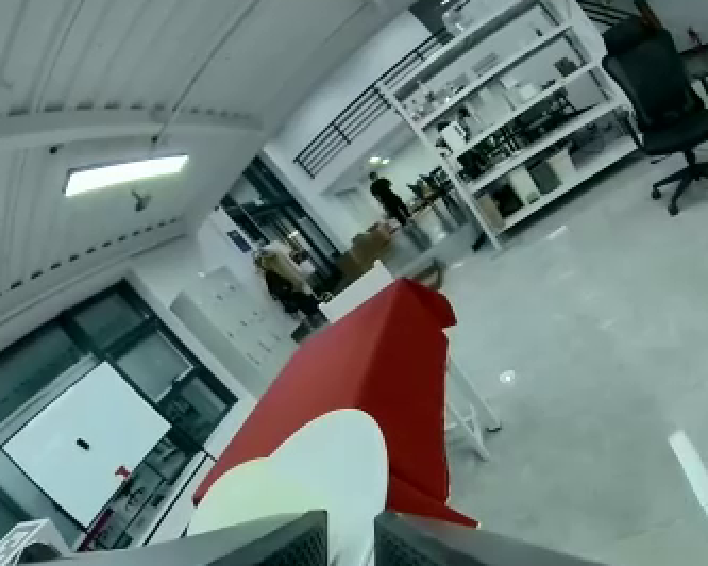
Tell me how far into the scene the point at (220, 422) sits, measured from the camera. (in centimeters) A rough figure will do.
318 cm

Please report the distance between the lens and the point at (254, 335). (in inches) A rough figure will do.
140 in

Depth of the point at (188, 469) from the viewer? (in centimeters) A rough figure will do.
249 cm

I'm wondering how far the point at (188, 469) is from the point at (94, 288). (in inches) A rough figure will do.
85 in

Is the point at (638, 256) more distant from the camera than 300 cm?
No

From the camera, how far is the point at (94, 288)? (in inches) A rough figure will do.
116 in

